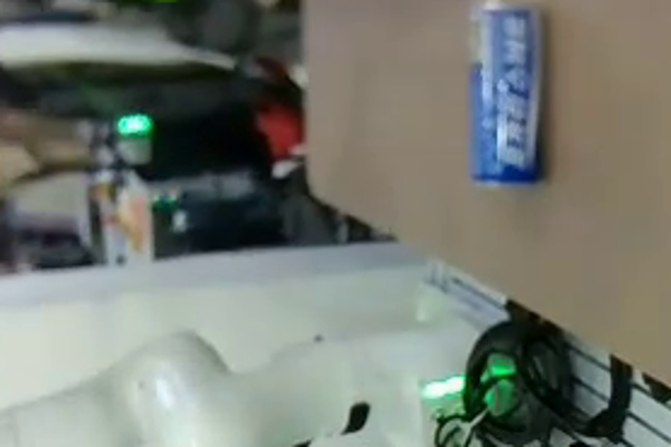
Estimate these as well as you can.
> Quick one: is the blue can at (508, 30) under 1.1 in wide? Return a boolean.
False
> Give the depth of the blue can at (508, 30) relative to the camera.
Approximately 23.0 in
